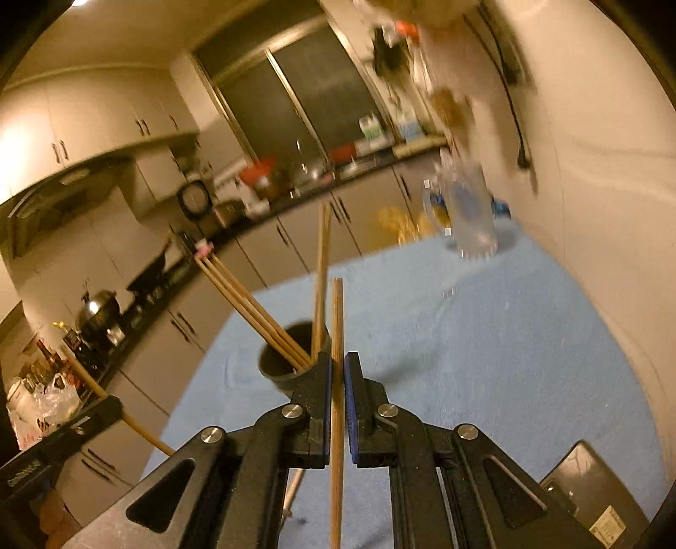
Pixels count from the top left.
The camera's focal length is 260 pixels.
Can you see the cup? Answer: Yes.
